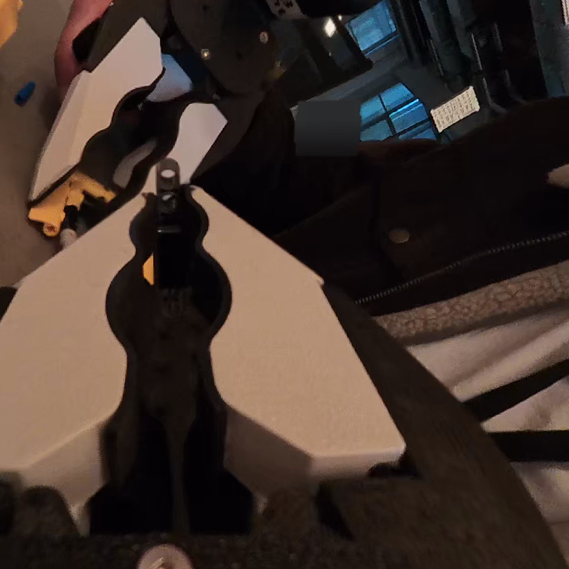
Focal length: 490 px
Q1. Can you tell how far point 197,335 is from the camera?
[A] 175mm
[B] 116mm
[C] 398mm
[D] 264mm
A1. [D]

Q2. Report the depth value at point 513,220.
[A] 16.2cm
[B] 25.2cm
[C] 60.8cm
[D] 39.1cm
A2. [D]

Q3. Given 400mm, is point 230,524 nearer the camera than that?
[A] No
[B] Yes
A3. [B]

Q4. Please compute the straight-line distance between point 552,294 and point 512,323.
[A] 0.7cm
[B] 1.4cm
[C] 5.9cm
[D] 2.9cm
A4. [D]

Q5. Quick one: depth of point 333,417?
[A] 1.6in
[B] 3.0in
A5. [B]

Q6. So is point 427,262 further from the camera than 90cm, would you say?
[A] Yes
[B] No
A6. [B]

